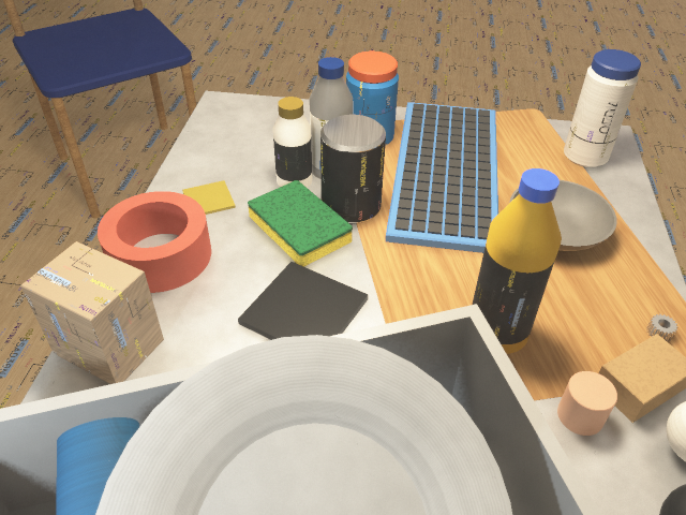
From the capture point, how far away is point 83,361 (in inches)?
23.23

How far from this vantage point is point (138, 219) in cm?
71.9

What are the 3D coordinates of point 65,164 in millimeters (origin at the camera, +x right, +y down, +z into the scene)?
(-987, -330, 2255)

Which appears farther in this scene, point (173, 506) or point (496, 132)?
point (496, 132)

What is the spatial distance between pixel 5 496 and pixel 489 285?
432 millimetres

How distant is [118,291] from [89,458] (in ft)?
0.656

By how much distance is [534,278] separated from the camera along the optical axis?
0.551 m

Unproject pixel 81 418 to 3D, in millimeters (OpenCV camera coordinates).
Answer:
(-186, 115, 450)

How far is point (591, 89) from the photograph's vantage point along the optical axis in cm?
78.3

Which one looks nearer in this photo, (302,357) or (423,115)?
(302,357)

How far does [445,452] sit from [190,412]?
0.525 feet

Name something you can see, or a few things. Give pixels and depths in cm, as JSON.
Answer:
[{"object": "cylinder", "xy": [586, 402], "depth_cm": 53.8}, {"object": "sponge", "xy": [300, 222], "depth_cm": 72.7}, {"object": "bottle", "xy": [519, 260], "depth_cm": 53.7}]

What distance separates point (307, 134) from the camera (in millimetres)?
762

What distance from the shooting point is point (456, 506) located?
1.286 feet

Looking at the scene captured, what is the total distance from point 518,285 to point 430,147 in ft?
1.127

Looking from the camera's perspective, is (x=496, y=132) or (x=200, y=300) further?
(x=496, y=132)

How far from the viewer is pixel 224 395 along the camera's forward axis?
37.3cm

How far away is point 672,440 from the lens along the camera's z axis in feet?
1.736
